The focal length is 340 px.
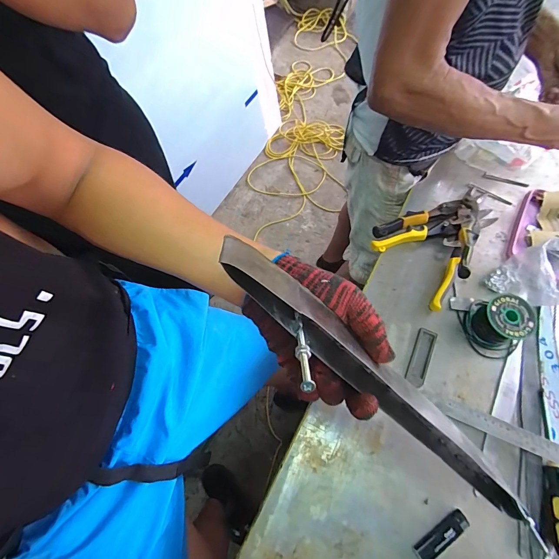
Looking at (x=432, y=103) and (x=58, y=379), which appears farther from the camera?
(x=432, y=103)

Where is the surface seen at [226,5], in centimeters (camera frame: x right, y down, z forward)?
(-18.5, -95.8, 117.2)

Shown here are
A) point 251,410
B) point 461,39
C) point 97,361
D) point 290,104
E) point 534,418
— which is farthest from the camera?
point 290,104

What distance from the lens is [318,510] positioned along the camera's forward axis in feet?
1.478

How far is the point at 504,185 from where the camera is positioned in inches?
26.63

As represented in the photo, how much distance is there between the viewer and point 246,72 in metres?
1.363

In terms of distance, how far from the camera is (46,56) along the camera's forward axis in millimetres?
384

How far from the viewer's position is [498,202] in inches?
25.76

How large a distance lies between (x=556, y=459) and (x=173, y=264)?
561 mm

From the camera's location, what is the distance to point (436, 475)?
0.463m

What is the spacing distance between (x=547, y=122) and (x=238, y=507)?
3.937 ft

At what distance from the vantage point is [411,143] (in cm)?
59.6

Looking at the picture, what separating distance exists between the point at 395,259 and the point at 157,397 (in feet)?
1.474

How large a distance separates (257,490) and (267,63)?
1.675m

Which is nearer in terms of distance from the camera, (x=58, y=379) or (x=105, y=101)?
(x=58, y=379)

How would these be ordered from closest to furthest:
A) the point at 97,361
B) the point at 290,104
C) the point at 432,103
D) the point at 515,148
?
1. the point at 97,361
2. the point at 432,103
3. the point at 515,148
4. the point at 290,104

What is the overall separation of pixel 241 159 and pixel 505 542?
60.26 inches

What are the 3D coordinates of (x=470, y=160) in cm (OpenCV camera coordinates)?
(39.8, -24.8, 69.8)

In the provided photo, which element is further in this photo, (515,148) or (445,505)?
(515,148)

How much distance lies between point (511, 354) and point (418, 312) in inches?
5.96

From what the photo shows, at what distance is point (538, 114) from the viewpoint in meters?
0.421

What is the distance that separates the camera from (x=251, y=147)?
5.142 ft

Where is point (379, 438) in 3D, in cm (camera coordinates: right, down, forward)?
(14.5, 23.1, 48.7)
